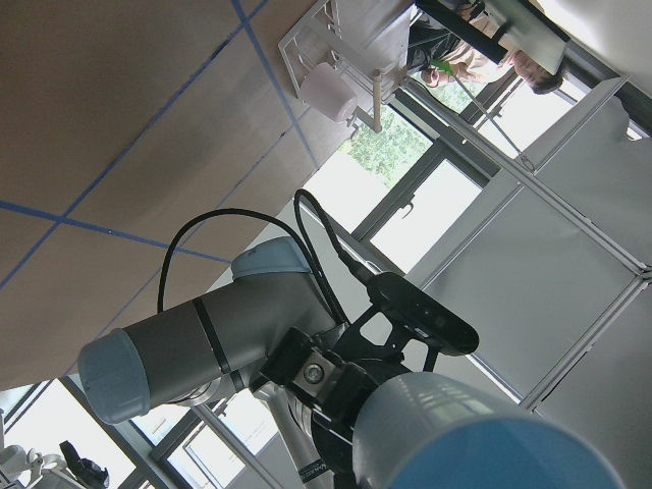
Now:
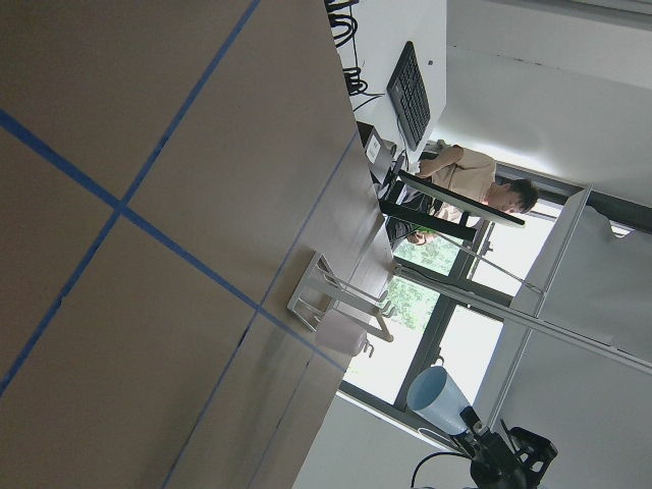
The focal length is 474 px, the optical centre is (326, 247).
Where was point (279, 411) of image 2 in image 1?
[241, 170]
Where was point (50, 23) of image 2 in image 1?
out of view
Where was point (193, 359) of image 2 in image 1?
[154, 37]
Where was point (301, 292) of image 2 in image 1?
[298, 32]
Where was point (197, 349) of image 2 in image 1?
[161, 27]
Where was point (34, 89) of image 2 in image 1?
out of view
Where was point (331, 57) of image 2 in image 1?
out of view
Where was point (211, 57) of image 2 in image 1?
out of view
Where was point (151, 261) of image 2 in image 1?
out of view
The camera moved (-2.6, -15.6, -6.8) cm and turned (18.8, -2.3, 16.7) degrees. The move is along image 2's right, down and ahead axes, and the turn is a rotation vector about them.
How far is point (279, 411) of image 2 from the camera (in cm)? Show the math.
In image 1: (241, 170)
Lens distortion: small
Corrected for the turn = (241, 170) rotated by (-18.8, 2.3, -16.7) degrees = (264, 350)
Disparity in y = 350 − 411 = -61 px
Pixels from centre = 350 − 247 = 103 px
Depth = (focal length × move down − pixels from centre × move ahead) / disparity = (474 × (-15.6) − 103 × (-6.8)) / (-61) = (-7394.4 − (-700.4)) / (-61) = -6694 / (-61) = 109.7 cm
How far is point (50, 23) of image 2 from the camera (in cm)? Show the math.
In image 1: out of view, so can't triangulate
Depth ≈ 35.7 cm
